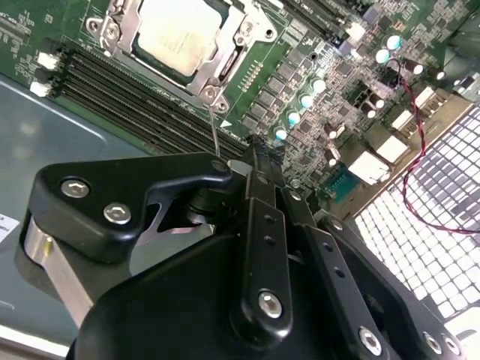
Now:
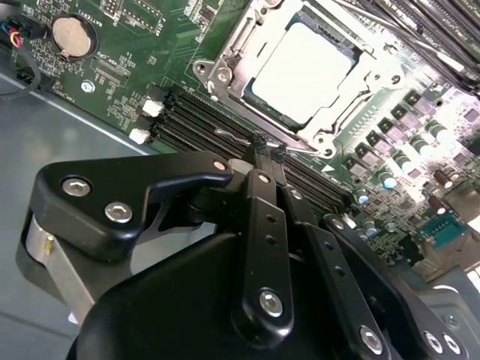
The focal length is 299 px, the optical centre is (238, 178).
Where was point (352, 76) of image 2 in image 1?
[226, 30]
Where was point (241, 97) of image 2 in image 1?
[131, 53]
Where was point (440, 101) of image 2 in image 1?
[314, 55]
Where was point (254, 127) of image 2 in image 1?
[151, 83]
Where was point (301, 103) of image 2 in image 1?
[184, 56]
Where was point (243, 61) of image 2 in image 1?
[127, 16]
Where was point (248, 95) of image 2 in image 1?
[137, 50]
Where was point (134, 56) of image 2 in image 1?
[32, 15]
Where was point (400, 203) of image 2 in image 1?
[300, 158]
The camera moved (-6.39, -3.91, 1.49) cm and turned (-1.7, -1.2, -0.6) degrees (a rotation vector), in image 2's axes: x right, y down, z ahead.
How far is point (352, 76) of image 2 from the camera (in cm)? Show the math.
Same point in image 1: (226, 30)
Lens distortion: small
Without the rotation = (226, 30) rotated by (1.7, 1.2, 0.6) degrees = (234, 19)
Parallax in x = 234 - 352 = -118 px
Pixels from centre = 234 - 238 = -4 px
Depth = (focal length * move right - pixels from centre * move ahead) / parallax = (299 * (-6.39) - (-4) * 1.49) / (-118) = (-1910.61 - (-5.96)) / (-118) = -1904.65 / (-118) = 16.1 cm
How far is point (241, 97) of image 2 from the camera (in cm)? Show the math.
Same point in image 1: (131, 53)
Lens distortion: small
Without the rotation = (131, 53) rotated by (1.7, 1.2, 0.6) degrees = (138, 42)
Parallax in x = 138 - 241 = -103 px
Pixels from centre = 138 - 238 = -100 px
Depth = (focal length * move right - pixels from centre * move ahead) / parallax = (299 * (-6.39) - (-100) * 1.49) / (-103) = (-1910.61 - (-149)) / (-103) = -1761.61 / (-103) = 17.1 cm
